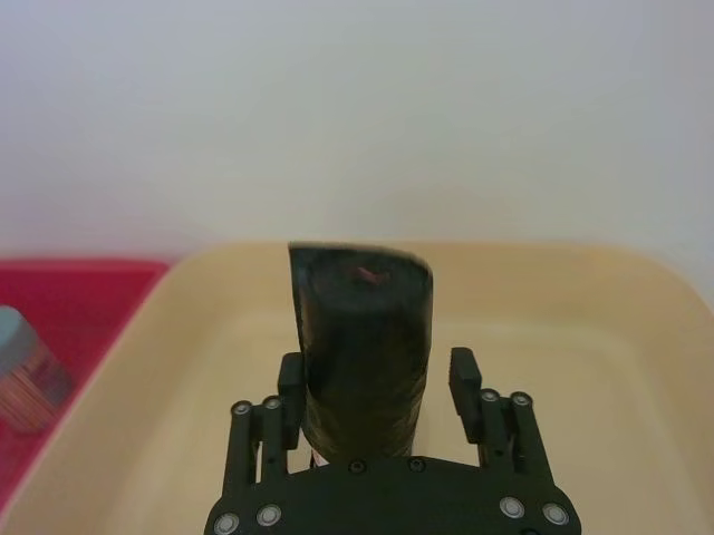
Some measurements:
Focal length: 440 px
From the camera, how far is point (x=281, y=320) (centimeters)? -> 38.0 centimeters
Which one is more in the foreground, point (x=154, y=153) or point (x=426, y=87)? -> Point (x=426, y=87)
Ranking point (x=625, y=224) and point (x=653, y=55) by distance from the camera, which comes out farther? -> Point (x=625, y=224)
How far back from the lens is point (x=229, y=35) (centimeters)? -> 26.9 centimeters
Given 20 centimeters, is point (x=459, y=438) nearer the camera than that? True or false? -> False
